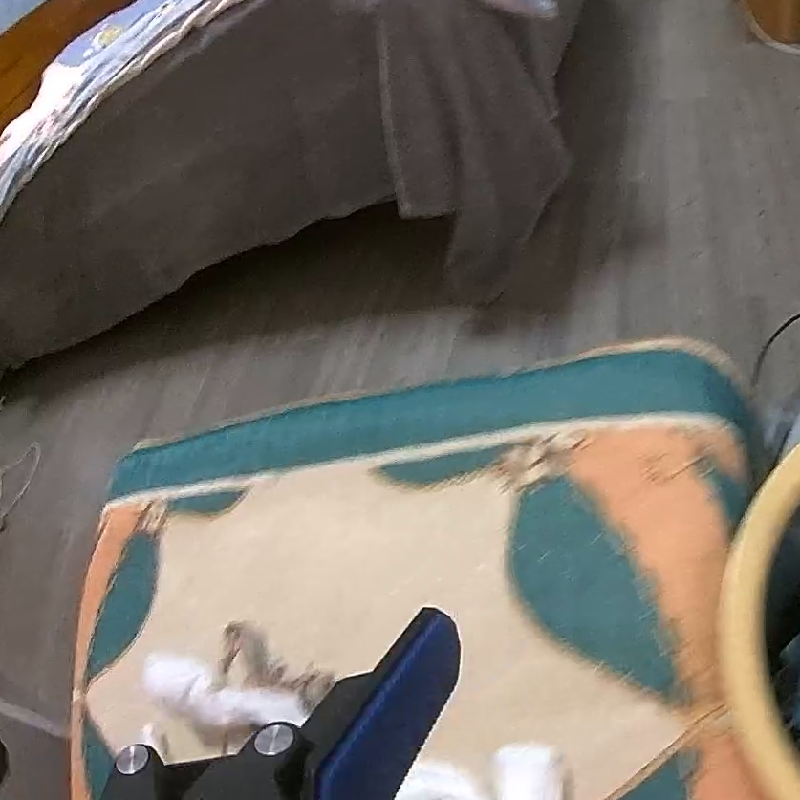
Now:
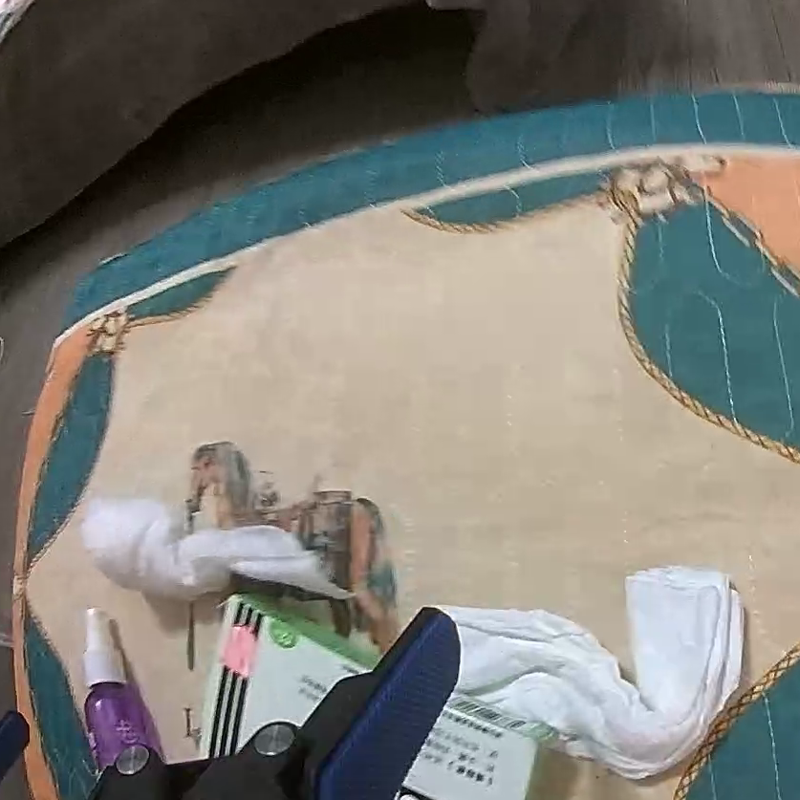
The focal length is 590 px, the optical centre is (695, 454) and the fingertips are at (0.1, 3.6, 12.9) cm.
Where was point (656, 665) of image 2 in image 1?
out of view
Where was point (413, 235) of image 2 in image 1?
[370, 489]
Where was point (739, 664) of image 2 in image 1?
out of view
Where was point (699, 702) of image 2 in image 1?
out of view
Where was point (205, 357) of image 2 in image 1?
[228, 556]
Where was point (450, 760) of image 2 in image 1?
out of view
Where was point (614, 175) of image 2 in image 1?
[505, 452]
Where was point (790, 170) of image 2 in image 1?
[635, 441]
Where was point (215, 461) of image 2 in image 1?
[241, 637]
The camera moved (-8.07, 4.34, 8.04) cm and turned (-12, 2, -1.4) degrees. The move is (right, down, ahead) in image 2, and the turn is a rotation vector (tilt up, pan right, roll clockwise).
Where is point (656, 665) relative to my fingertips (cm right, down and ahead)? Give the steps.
Same point in image 1: out of view, so can't triangulate
Depth: about 15.9 cm
Right of the camera: about -1.1 cm
Down from the camera: about 6.0 cm
Offset = (right, down, depth) - fingertips = (-1.1, 6.0, 15.9) - (0.1, 3.6, 12.9) = (-1.2, 2.4, 3.0) cm
Between the fingers? no
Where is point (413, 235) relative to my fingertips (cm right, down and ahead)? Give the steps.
Same point in image 1: (370, 489)
Lens distortion: too large to triangulate
Depth: about 21.7 cm
Right of the camera: about -11.9 cm
Down from the camera: about -9.3 cm
Offset = (right, down, depth) - fingertips = (-11.9, -9.3, 21.7) - (0.1, 3.6, 12.9) = (-12.0, -12.9, 8.8) cm
Between the fingers? no
